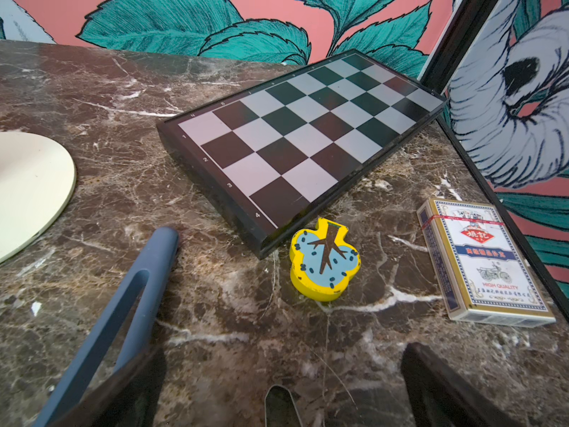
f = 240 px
camera-to-yellow toy block at column 326, row 259 distance ... 16.5 centimetres
the card deck at column 480, row 259 z-depth ... 17.9 centimetres
which farther pixel column 26, row 310 vs pixel column 103, row 199 ... pixel column 103, row 199
camera-to-pixel column 308, row 257 distance ... 16.4 centimetres
depth of pixel column 270, row 183 ... 18.0 centimetres
the card deck at column 480, row 259 → the yellow toy block at column 326, row 259 length ... 11.7 centimetres
camera-to-pixel column 56, row 188 distance ... 18.3 centimetres
